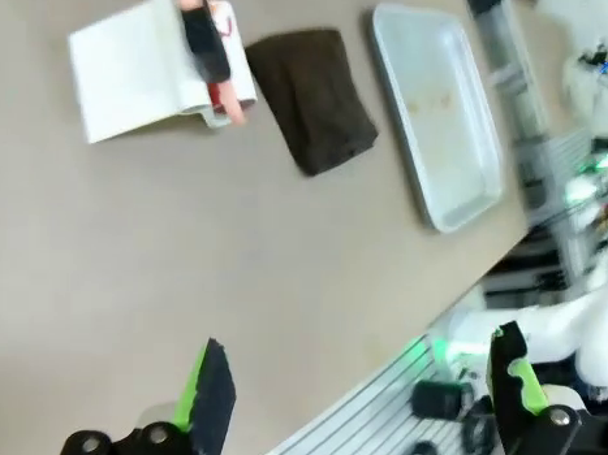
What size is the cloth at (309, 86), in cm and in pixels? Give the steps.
True span ≈ 17.0 cm
Endpoints: (288, 34), (341, 163)
Span in the image = sqrt((341 - 288)^2 + (163 - 34)^2) = 139 px
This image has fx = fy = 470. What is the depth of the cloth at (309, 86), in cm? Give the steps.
Distance from the camera = focal length * true span / span in the image = 470 * 17.0 / 139 = 57.5 cm
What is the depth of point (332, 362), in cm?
51.9
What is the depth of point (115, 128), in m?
0.362
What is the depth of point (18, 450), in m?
0.269
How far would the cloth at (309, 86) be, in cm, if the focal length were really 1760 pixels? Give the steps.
Distance from the camera = focal length * true span / span in the image = 1760 * 17.0 / 139 = 215.3 cm
